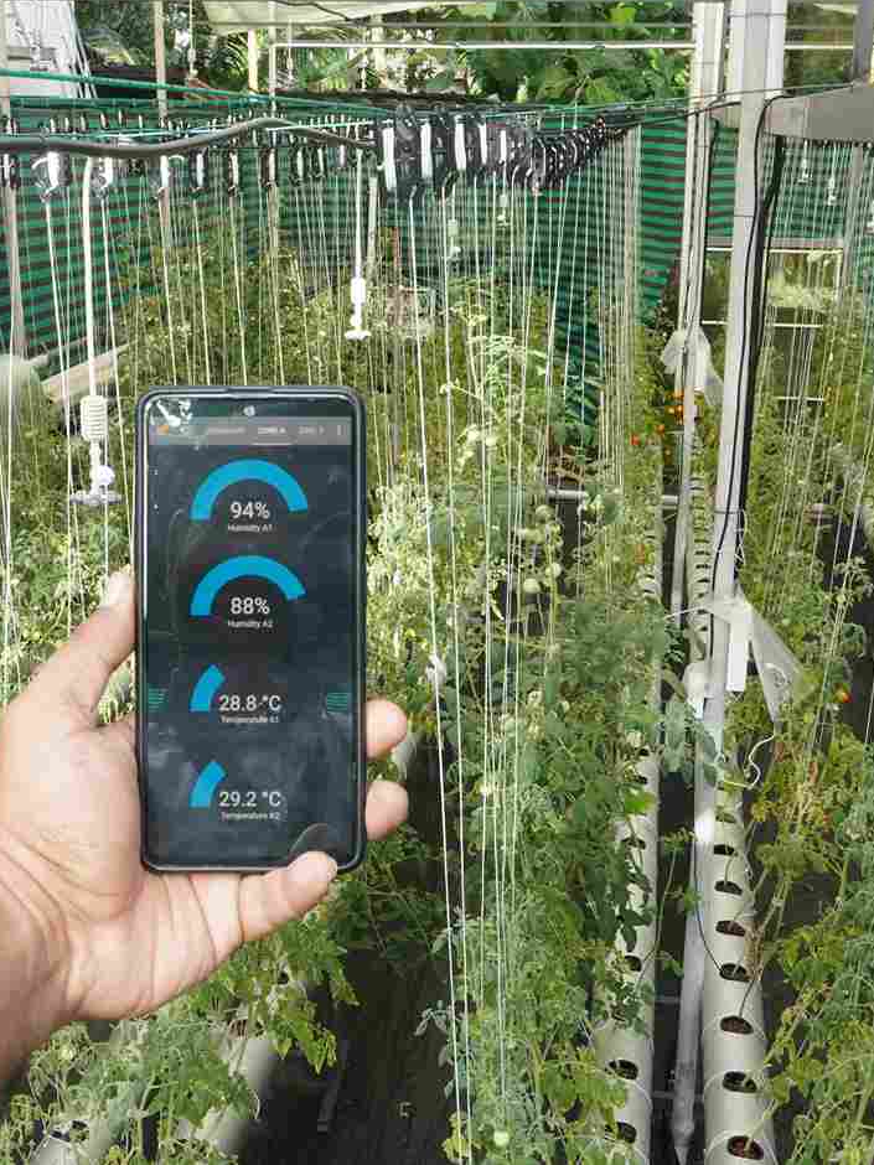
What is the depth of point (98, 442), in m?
2.236
